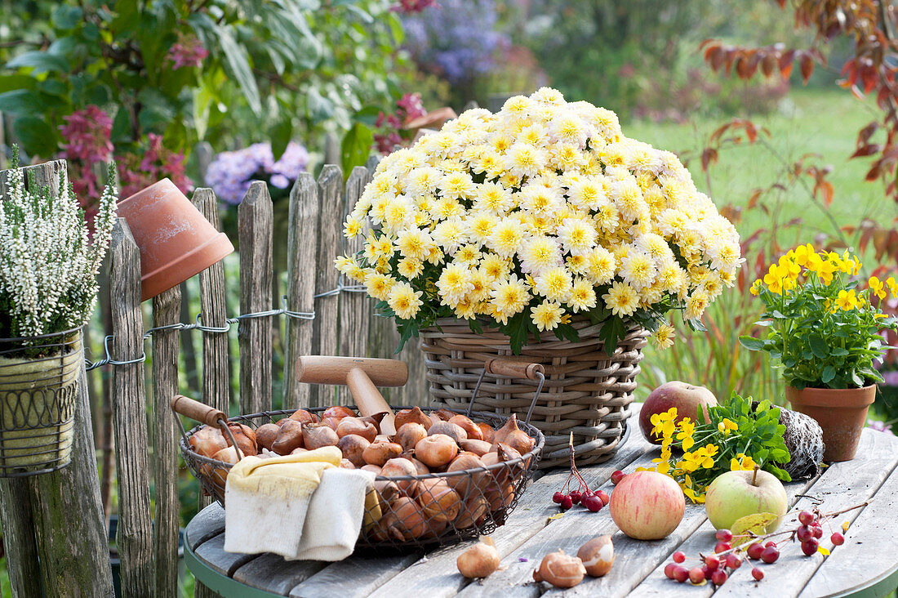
[request] Between the yellow chrysanthemum bouquet at (537,229) and the woven wicker basket at (566,389), who has larger size in reality?
[reply] The yellow chrysanthemum bouquet.
[request] What does the terracotta flower pot at (171,237) measure across?
[reply] Around 0.12 m.
[request] From where this photo was taken, how far away is the yellow chrysanthemum bouquet at (537,229)?
[reply] Around 1.37 m.
[request] Can you see whether the wire mesh basket at (404,493) or the terracotta flower pot at (171,237) is farther from the camera?
[reply] The terracotta flower pot.
